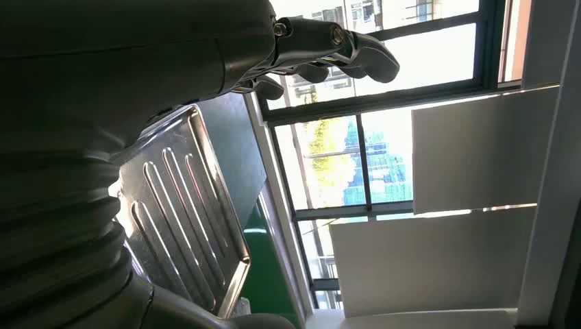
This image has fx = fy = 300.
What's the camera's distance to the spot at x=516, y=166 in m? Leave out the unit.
2.44
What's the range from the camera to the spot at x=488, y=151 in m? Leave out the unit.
2.42
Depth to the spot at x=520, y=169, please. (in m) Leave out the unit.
2.45
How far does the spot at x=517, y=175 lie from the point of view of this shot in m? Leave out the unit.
2.47
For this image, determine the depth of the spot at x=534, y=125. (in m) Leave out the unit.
2.29
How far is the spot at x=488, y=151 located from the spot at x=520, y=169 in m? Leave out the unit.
0.32
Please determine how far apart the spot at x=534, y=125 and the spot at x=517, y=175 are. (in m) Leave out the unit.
0.44
